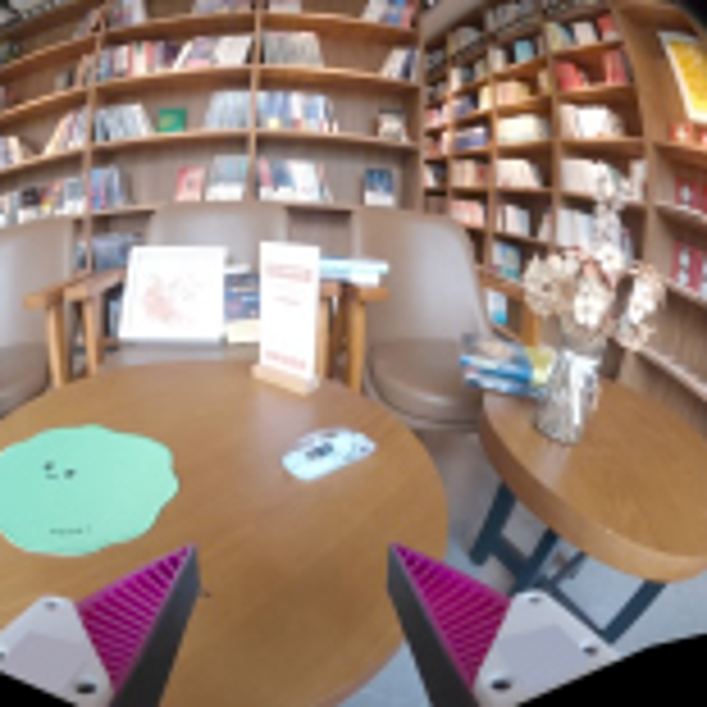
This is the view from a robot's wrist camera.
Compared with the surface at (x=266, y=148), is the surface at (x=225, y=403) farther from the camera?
no

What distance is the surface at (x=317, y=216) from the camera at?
220.7 centimetres

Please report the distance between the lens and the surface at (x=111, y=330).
170.8 centimetres

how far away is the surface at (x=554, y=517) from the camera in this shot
42.3 centimetres

